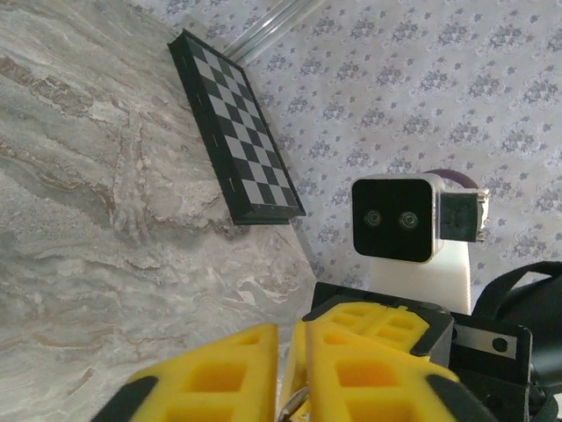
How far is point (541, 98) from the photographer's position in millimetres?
580

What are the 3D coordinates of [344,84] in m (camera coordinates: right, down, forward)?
(0.126, -0.268, 0.727)

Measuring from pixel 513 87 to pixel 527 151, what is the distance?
0.115 m

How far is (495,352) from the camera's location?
149 millimetres

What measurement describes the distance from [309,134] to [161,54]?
1.108 feet

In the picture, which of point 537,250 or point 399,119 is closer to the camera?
point 537,250

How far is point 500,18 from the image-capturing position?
0.601 m

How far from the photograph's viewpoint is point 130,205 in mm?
376

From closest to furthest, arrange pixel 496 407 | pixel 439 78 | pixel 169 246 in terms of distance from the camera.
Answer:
pixel 496 407 < pixel 169 246 < pixel 439 78

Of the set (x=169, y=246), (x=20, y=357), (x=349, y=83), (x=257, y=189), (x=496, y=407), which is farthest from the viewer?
(x=349, y=83)

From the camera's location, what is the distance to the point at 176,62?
1.946ft

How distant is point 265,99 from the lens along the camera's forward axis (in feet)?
2.664

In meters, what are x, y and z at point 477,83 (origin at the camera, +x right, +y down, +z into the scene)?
(0.349, -0.233, 0.620)

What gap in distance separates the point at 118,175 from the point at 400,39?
1.931 ft

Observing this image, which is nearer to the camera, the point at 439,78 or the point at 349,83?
the point at 439,78

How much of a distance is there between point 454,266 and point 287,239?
1.606ft

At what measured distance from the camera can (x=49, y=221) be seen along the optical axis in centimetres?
29.4

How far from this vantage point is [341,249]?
74.0 cm

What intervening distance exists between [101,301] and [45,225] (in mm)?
80

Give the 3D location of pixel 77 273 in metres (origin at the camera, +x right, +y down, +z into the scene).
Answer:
(-0.179, 0.054, 0.295)

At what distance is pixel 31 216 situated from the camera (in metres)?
0.284

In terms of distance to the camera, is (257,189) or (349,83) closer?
(257,189)

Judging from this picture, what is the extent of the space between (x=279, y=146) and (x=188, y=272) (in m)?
0.467
